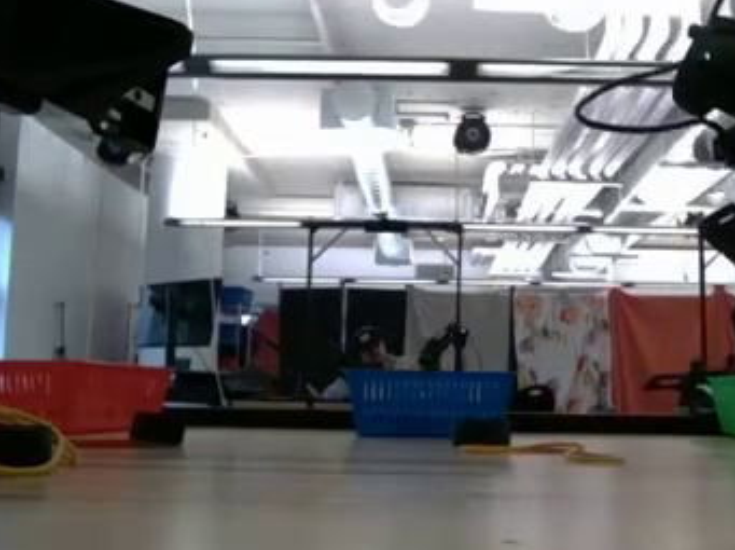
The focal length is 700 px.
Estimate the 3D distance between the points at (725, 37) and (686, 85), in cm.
4.3
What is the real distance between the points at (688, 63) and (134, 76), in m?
0.425
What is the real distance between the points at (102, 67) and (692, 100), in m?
0.452
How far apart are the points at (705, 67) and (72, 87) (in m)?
0.450
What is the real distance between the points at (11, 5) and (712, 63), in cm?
47.1
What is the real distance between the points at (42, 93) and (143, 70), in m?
0.065
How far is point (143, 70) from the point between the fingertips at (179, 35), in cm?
2.5
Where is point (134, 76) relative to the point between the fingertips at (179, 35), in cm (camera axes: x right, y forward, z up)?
-2.5, 1.4, -1.2
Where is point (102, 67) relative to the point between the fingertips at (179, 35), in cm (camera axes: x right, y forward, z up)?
-3.4, 0.2, -1.3
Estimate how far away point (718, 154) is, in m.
0.603
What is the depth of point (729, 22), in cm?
55.8
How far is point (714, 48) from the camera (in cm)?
54.5
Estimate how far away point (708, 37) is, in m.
0.553
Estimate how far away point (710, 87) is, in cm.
55.1
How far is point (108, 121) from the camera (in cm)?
38.7
